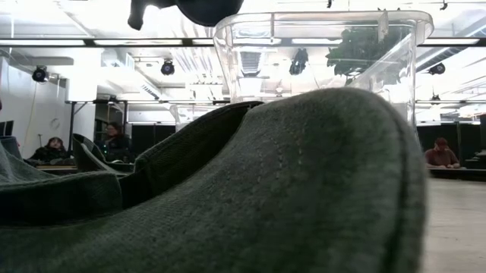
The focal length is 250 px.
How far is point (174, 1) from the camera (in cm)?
48.1
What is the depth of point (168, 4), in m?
0.48
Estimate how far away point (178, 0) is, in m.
0.49
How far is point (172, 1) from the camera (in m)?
0.48
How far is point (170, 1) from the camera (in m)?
0.48
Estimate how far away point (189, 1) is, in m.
0.51
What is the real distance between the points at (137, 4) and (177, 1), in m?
0.08
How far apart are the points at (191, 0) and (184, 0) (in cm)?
2.0
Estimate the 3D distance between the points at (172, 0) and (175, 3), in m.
0.01
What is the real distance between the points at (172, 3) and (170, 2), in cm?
0.7
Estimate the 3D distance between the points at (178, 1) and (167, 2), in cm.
2.4
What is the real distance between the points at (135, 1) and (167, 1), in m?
0.07
